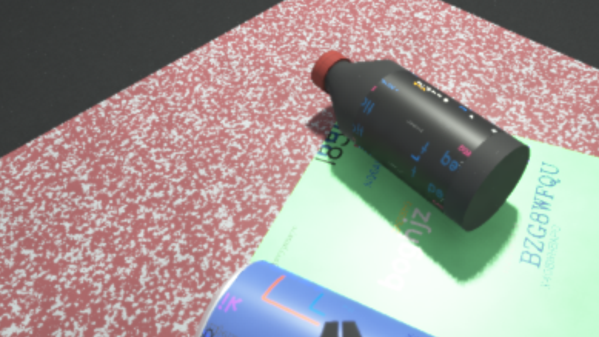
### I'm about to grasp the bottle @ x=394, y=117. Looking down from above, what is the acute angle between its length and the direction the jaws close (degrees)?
50°

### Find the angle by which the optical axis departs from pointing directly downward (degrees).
41°

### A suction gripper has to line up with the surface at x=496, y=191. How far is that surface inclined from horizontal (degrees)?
90°

